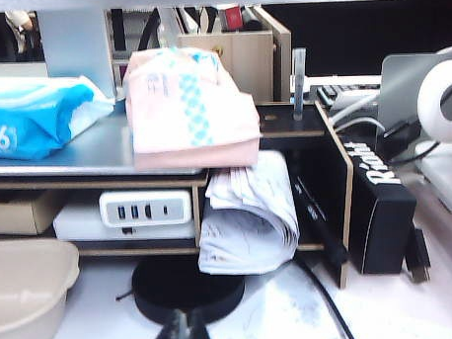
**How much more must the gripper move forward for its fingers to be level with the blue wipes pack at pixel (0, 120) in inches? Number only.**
10.5

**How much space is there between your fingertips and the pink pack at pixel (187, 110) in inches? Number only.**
11.0

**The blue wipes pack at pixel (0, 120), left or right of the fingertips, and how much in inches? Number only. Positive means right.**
-7.5

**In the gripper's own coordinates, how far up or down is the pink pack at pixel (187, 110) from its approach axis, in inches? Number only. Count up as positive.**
-3.5

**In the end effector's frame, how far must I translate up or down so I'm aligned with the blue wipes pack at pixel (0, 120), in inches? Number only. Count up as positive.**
-4.0

